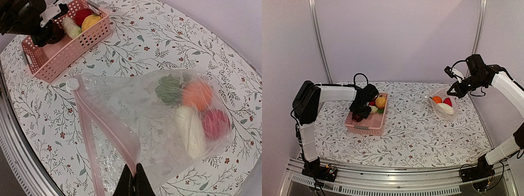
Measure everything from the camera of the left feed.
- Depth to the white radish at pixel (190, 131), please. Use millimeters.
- Estimated at 290 mm.
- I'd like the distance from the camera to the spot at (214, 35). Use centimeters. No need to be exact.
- Looks like 40 cm.
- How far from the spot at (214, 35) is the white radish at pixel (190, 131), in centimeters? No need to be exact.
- About 35 cm apart.
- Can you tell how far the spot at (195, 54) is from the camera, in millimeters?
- The spot at (195, 54) sits about 382 mm away.
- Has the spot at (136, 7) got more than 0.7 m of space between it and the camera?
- No
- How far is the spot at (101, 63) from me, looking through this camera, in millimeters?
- About 398 mm from the camera.
